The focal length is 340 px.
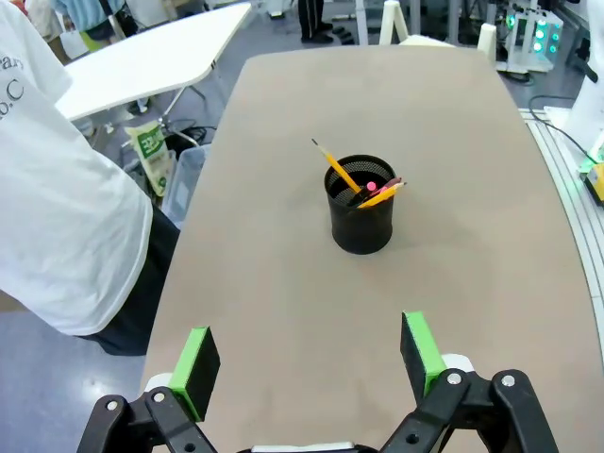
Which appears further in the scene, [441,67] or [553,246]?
[441,67]

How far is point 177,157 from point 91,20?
54.44 inches

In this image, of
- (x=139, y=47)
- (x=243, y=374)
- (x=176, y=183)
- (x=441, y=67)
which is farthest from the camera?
(x=176, y=183)

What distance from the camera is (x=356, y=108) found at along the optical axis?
0.61 metres

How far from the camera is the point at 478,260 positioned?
40.7cm

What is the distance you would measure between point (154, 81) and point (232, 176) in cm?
52.6

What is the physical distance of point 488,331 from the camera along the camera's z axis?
35.6cm

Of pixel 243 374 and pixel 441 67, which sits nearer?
pixel 243 374

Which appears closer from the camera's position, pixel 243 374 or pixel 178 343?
pixel 243 374

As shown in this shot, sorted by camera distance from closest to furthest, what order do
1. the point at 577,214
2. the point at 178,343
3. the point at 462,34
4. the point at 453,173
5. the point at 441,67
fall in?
the point at 178,343, the point at 453,173, the point at 577,214, the point at 441,67, the point at 462,34

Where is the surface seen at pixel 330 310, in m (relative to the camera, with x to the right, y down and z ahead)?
(0.032, 0.095, 0.409)

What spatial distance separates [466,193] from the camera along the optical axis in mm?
465

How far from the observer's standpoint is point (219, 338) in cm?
41.1

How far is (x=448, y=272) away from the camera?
0.41 m

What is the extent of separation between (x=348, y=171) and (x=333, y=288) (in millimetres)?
146

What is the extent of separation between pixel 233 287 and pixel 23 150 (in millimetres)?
394

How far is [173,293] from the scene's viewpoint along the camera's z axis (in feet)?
1.50

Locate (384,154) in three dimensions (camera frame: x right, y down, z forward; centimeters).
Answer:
(13.0, -12.6, 53.3)

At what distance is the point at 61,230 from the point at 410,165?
1.894 ft

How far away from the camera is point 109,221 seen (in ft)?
1.84

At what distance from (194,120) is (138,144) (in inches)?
31.74

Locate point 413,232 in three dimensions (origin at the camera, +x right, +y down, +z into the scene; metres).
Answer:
(0.149, 0.000, 0.448)

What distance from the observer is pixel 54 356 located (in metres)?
1.47
